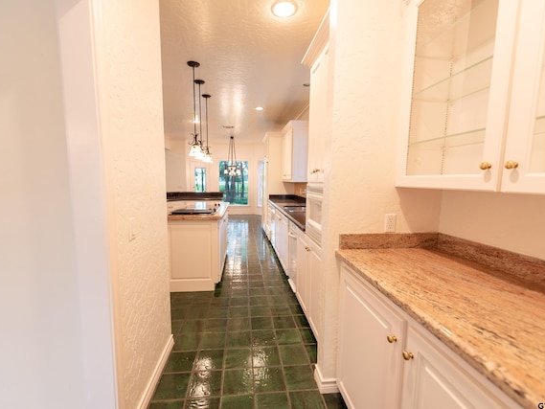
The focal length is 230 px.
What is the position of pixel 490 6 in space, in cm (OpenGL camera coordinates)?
(98, 89, -110)

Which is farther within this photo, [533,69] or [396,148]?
[396,148]

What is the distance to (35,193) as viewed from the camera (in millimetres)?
1079

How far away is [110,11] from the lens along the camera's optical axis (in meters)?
1.00

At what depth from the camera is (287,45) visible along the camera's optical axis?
7.91 feet

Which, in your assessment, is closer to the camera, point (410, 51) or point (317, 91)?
point (410, 51)

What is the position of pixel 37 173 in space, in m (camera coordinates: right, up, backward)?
(-1.12, 0.15, -1.07)

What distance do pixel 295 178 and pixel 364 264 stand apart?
311 centimetres

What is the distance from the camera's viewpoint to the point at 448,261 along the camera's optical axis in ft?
4.25

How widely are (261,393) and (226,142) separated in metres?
7.66

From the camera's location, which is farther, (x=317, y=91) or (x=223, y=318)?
(x=223, y=318)

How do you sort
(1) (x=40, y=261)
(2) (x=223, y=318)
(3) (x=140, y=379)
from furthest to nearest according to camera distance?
(2) (x=223, y=318) > (3) (x=140, y=379) > (1) (x=40, y=261)

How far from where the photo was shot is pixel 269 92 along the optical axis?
3713mm

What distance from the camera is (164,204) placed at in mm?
1755

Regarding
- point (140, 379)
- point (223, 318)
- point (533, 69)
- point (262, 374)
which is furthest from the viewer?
point (223, 318)

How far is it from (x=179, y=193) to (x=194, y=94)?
3.48 metres

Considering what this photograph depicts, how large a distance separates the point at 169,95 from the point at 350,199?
3702 mm

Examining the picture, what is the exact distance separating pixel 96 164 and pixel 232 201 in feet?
25.9

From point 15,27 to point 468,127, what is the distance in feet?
7.20

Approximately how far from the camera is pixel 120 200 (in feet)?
3.57

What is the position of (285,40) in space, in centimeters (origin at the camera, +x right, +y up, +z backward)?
(13, 162, -233)

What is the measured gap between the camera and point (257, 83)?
337cm

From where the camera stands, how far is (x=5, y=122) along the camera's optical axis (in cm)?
105
